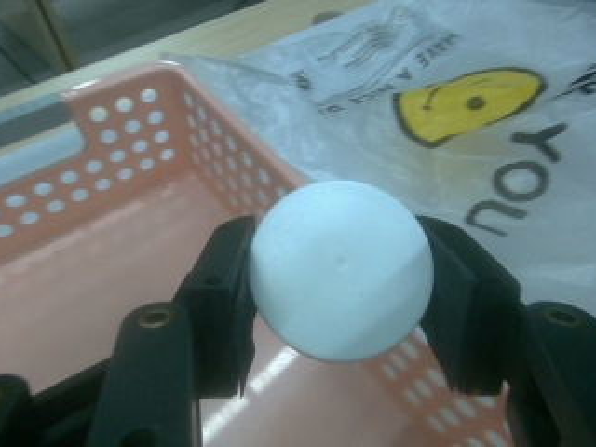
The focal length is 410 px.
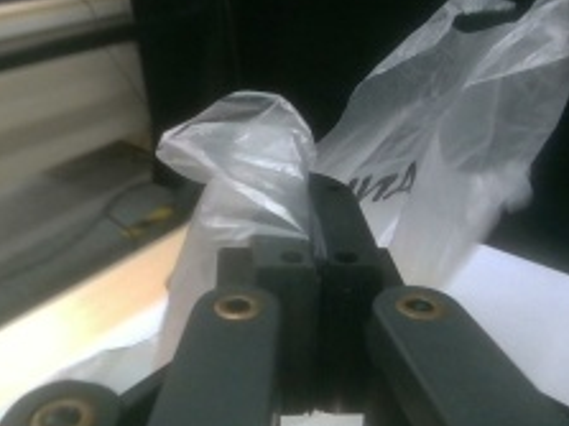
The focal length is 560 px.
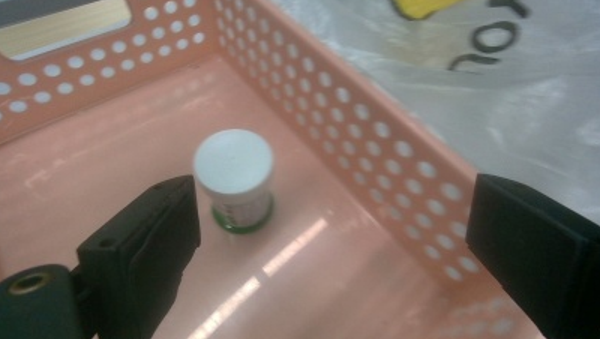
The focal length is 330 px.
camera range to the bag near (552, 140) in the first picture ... 32.9 centimetres
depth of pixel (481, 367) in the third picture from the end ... 7.1 centimetres
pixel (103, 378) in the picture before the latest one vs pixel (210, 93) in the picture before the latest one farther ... pixel (210, 93) in the picture before the latest one
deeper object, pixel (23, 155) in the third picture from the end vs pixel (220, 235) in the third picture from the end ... pixel (23, 155) in the third picture from the end
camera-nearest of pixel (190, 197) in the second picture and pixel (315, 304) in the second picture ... pixel (315, 304) in the second picture
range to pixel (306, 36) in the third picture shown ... 18.4 centimetres
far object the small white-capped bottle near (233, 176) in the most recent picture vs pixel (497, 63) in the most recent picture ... pixel (497, 63) in the most recent picture
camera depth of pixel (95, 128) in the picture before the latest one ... 177.4 centimetres
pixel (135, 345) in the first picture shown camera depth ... 6.1 centimetres
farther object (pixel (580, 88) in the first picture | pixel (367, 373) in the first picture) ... pixel (580, 88) in the first picture
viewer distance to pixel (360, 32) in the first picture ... 39.9 centimetres
